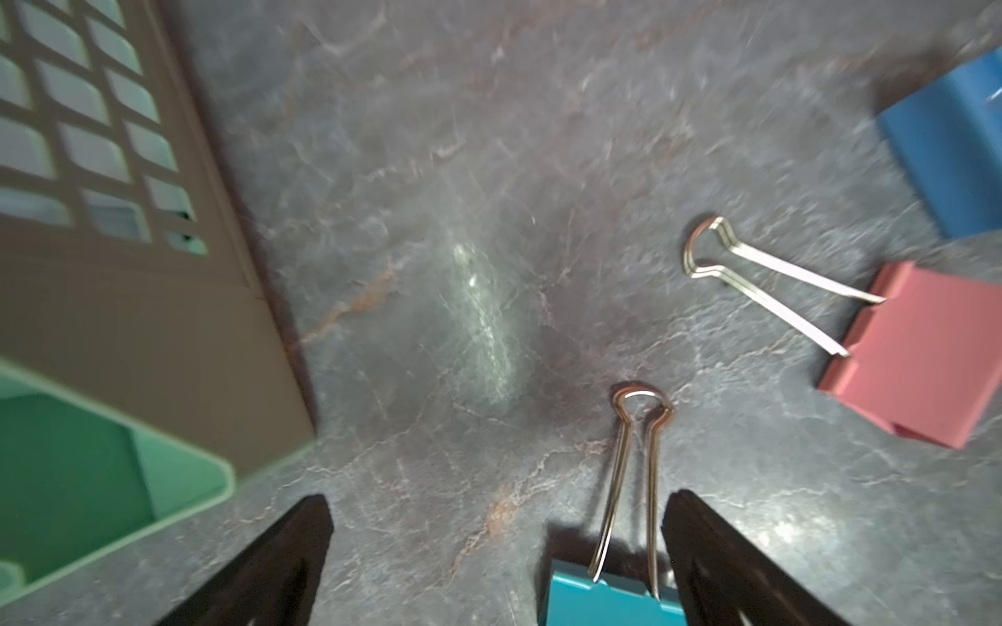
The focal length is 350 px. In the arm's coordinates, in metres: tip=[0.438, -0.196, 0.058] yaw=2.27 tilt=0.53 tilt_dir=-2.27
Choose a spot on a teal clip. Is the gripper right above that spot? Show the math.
Teal clip: at (589, 598)
Spot straight below the gripper: (509, 449)
Error right in the image ≈ 0.030 m
Error up in the image ≈ -0.045 m
Image right, in the arm's axes = (cos(yaw), sin(yaw)) = (cos(2.27), sin(2.27)) = (-0.644, 0.765)
Image up, in the arm's axes = (-sin(yaw), cos(yaw)) = (-0.765, -0.644)
Move = error right × image right + error up × image up = 0.030 × (-0.644, 0.765) + (-0.045) × (-0.765, -0.644) = (0.015, 0.052) m
Goal = tip + move = (0.438, -0.196) + (0.015, 0.052) = (0.453, -0.144) m
Distance to move = √(0.015² + 0.052²) = 0.054 m
Lined up (within 0.02 m)? 0.054 ≥ 0.02, so no
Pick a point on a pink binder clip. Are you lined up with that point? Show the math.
Pink binder clip: at (913, 372)
Spot straight below the gripper: (509, 449)
Error right in the image ≈ 0.139 m
Error up in the image ≈ 0.030 m
Image right, in the arm's axes = (cos(yaw), sin(yaw)) = (cos(2.27), sin(2.27)) = (-0.644, 0.765)
Image up, in the arm's axes = (-sin(yaw), cos(yaw)) = (-0.765, -0.644)
Move = error right × image right + error up × image up = 0.139 × (-0.644, 0.765) + 0.030 × (-0.765, -0.644) = (-0.112, 0.087) m
Goal = tip + move = (0.438, -0.196) + (-0.112, 0.087) = (0.326, -0.109) m
Distance to move = √((-0.112)² + 0.087²) = 0.142 m
Lined up (within 0.02 m)? 0.142 ≥ 0.02, so no
